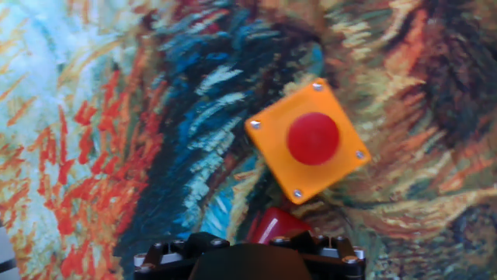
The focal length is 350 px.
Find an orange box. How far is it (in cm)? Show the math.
Position in the image: (304, 179)
Edge pixels: (282, 99), (333, 183)
Apparent span = √((333 - 282)² + (183 - 99)²) = 98 px
Actual span ≈ 7.7 cm
Depth = focal length · actual span / apparent span = 350 · 7.7 / 98 = 27.5 cm
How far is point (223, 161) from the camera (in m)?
0.336
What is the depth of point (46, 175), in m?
0.330
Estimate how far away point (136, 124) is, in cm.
33.5
